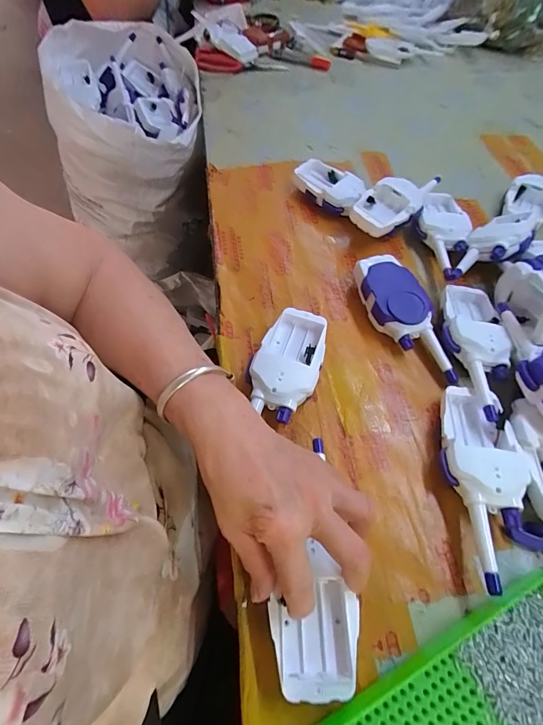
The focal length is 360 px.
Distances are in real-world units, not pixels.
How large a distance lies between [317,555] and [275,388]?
5.43 inches

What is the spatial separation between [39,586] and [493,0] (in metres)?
1.12

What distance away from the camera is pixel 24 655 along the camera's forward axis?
0.16m

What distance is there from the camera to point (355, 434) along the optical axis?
34.3 centimetres

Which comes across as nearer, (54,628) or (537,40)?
(54,628)

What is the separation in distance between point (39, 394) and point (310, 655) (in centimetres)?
24.6

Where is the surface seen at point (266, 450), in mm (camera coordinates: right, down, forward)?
(-4, 61, 247)

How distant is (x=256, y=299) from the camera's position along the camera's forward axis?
426mm

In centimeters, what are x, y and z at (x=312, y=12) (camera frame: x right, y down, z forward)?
(9.0, -76.2, 77.9)

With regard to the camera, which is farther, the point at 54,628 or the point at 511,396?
the point at 511,396

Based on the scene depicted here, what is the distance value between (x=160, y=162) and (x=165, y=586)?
599 mm

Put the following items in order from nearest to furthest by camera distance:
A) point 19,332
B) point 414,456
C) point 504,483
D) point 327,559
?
point 19,332
point 327,559
point 504,483
point 414,456

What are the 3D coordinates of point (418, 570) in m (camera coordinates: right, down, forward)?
(0.117, 0.166, 0.286)

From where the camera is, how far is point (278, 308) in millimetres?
420

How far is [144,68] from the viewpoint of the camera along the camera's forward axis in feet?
2.27

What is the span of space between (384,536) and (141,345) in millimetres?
248

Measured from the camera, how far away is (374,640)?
262 millimetres

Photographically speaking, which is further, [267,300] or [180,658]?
[267,300]

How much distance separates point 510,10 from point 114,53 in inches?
32.42

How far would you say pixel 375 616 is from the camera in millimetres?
269

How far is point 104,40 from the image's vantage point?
630 millimetres

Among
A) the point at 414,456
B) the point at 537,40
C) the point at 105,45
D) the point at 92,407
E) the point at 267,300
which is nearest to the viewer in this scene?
the point at 92,407

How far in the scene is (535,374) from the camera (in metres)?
0.32
